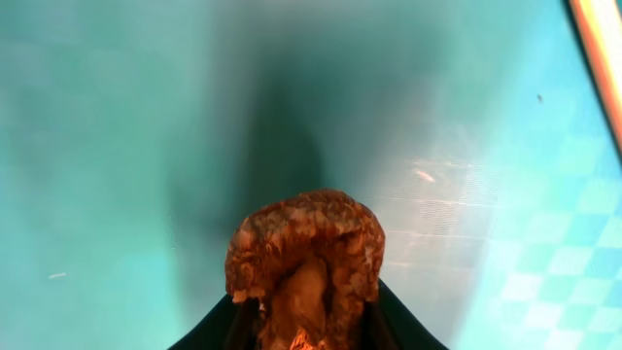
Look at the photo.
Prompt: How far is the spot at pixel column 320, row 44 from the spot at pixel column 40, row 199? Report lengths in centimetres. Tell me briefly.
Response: Roughly 10.9 cm.

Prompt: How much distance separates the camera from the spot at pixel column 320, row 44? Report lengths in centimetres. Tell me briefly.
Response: 8.5 cm.

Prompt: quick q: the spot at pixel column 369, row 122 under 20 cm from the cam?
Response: Yes.

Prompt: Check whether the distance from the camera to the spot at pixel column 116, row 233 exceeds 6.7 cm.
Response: Yes.

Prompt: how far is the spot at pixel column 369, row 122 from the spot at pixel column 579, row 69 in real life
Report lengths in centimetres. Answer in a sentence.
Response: I get 5.7 cm.

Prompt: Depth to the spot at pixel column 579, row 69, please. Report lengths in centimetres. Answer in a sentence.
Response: The depth is 8.4 cm.

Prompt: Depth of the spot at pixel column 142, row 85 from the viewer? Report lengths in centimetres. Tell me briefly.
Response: Depth: 9.2 cm.

